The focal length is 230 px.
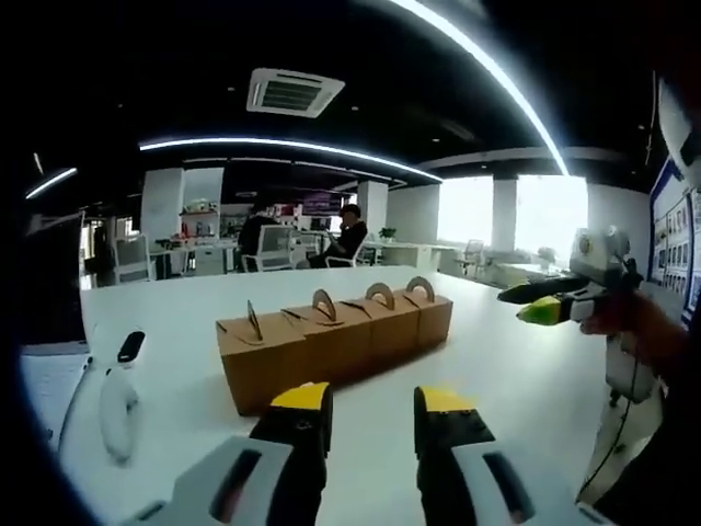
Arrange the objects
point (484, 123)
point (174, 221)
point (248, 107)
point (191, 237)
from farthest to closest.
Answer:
point (174, 221)
point (191, 237)
point (484, 123)
point (248, 107)

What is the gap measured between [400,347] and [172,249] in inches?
133.13

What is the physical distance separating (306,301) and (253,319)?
1.259 feet

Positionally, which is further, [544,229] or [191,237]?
[544,229]

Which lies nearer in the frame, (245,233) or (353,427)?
(353,427)

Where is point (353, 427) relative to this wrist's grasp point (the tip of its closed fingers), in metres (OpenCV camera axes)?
(-0.014, 0.104, 0.088)

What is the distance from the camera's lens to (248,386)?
0.202m

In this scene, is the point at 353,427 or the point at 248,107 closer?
the point at 353,427

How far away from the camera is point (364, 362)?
1.035 feet

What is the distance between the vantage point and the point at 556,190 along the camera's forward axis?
2.913 meters

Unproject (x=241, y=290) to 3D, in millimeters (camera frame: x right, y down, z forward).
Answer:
(-421, 27, 685)

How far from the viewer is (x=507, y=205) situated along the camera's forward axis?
3.792 meters

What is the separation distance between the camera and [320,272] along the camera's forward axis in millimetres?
1076

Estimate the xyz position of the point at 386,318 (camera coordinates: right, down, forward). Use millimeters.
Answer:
(25, 51, 327)

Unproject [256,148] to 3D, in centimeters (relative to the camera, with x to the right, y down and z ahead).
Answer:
(-216.3, -259.6, 354.3)

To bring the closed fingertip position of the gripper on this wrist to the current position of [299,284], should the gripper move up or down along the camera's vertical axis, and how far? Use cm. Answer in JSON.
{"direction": "up", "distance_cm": 4.4}

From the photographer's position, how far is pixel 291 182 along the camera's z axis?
519.5cm

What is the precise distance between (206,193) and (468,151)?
15.155 ft

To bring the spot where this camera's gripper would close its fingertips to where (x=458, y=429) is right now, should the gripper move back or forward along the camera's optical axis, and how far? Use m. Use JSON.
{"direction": "back", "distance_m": 0.060}

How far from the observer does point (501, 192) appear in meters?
3.837

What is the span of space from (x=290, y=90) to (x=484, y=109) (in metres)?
2.285

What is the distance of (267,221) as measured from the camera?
2.475 meters

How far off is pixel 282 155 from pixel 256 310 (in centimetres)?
467.8

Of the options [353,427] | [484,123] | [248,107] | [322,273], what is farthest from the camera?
[484,123]

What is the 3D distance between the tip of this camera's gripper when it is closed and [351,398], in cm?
16.8

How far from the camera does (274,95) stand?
165.8cm

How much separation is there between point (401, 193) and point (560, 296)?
5.954 meters
